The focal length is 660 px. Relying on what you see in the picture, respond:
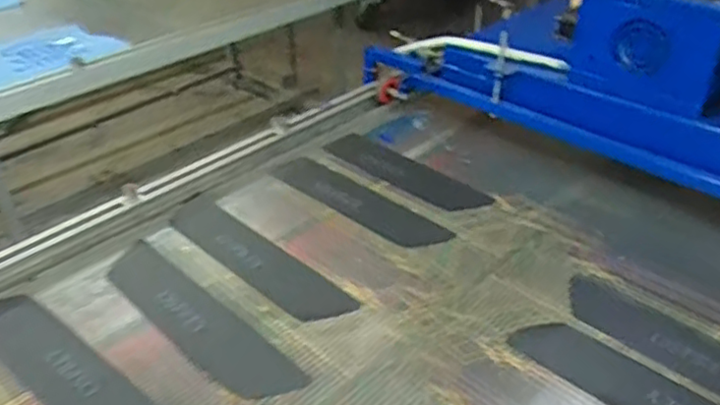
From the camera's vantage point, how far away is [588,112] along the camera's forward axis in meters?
1.43

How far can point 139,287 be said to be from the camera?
1127 millimetres

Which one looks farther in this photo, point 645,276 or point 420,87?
point 420,87

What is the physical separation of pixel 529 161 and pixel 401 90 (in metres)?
0.37

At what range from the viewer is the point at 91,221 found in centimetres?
128.5

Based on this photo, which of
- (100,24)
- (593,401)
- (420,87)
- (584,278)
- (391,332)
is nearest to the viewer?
(593,401)

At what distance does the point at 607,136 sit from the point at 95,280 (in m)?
1.07

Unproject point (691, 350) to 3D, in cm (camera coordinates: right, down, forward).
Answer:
(52.1, 23.2, 103.0)

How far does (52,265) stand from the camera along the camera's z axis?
1220 millimetres

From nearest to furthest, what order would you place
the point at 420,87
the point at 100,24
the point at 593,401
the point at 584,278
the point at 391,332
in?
the point at 593,401, the point at 391,332, the point at 584,278, the point at 420,87, the point at 100,24

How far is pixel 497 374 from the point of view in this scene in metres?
0.97

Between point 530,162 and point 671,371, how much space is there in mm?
657

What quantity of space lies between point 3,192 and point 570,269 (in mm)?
1776

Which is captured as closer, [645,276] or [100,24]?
[645,276]

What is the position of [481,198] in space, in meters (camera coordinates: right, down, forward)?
(0.244, -0.009, 1.320)

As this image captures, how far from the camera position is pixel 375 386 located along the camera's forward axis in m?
0.95

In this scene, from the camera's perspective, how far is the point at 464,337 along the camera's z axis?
103.4cm

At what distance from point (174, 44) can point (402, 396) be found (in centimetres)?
165.8

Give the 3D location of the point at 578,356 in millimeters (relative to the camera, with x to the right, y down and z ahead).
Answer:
(333, 234, 998)

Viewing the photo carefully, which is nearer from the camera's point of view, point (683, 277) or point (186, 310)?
point (186, 310)

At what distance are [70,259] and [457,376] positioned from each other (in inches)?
29.59

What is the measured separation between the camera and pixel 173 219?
129.4 cm

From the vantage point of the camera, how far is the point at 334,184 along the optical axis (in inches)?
55.22
